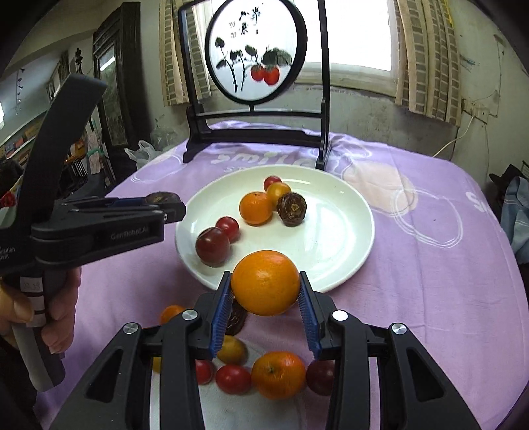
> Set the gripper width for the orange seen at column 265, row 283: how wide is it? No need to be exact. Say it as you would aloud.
four centimetres
